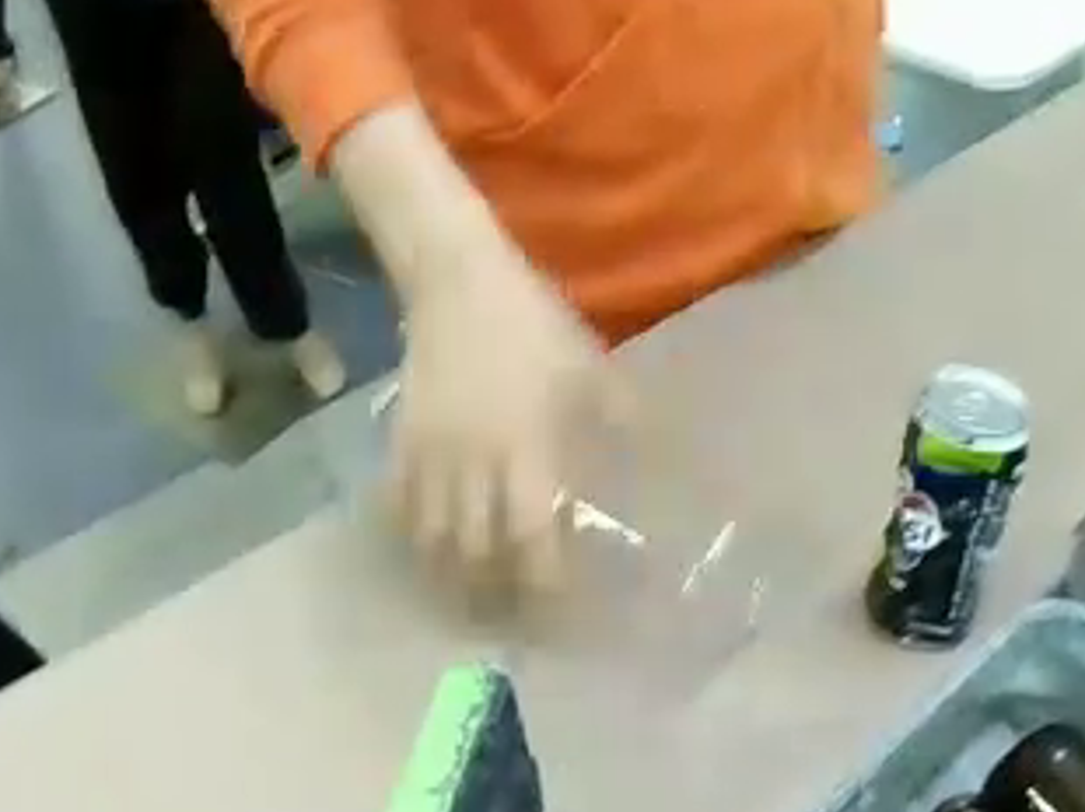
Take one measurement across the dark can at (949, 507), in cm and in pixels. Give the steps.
Actual size: about 5.1 cm
Opposite edges: (897, 495), (1002, 521)
Size in the image = sqrt((1002 - 897)^2 + (521 - 495)^2) = 108 px
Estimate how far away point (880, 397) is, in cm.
77.0
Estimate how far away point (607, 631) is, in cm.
60.8
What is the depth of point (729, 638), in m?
0.604
